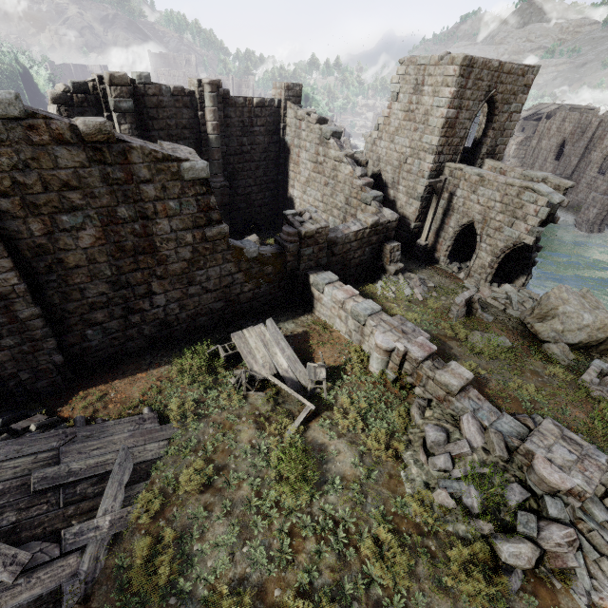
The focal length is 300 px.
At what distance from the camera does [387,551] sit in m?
5.86

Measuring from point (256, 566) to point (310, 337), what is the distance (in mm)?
6888

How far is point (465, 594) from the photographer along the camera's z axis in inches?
211

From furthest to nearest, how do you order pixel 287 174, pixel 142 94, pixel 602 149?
pixel 602 149 > pixel 287 174 > pixel 142 94

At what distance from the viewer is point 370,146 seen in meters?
20.4

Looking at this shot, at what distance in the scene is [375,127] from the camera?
19.4 m

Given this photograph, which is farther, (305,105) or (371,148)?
(305,105)

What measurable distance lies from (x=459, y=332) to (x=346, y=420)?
6.49 meters

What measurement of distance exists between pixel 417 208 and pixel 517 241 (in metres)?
5.58

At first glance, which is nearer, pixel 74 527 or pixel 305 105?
pixel 74 527

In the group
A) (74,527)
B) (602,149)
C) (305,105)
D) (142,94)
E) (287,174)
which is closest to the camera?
(74,527)

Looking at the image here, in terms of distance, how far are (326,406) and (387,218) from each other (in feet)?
31.1

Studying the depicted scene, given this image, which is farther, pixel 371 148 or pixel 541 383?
pixel 371 148

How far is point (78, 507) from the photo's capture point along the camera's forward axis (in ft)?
19.5

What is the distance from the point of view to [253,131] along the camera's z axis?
58.6ft

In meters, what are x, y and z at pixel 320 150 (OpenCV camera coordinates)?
(0.91, -8.38, 16.61)

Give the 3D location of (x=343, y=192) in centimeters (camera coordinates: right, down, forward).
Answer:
(209, -592, 1612)

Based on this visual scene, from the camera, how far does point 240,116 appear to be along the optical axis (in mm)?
17062

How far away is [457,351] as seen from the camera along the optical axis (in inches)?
434

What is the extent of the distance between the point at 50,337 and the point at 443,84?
19.1 metres

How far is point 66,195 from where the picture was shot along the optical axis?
7012mm

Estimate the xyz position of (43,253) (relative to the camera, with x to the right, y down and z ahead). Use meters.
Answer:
(-6.27, -1.22, 7.31)

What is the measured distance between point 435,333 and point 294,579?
916 centimetres
